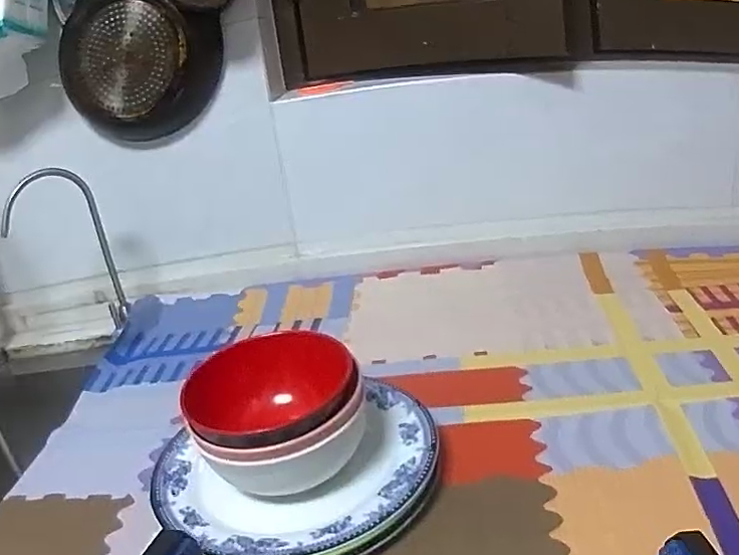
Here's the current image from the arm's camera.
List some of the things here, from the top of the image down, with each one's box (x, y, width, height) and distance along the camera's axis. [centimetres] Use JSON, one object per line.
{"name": "red bowl", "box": [180, 331, 178, 117], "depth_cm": 44.8}
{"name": "white bowl", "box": [194, 396, 173, 102], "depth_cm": 38.6}

